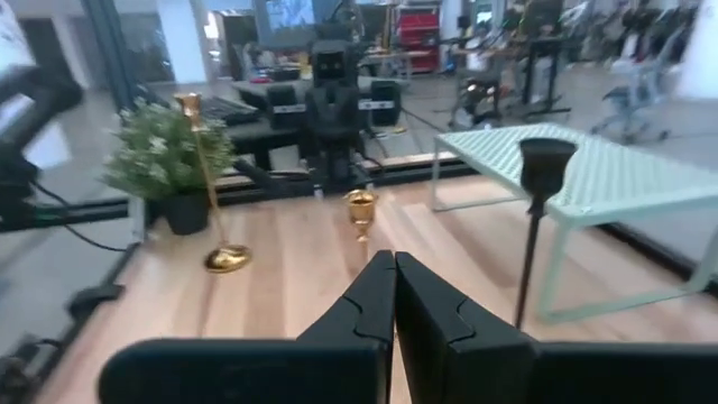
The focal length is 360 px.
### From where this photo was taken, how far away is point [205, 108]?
1.19 metres

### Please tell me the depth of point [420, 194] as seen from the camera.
0.72 metres

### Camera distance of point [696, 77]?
4.29 metres

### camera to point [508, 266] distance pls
0.49 metres

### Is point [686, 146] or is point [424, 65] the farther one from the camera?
Point [424, 65]

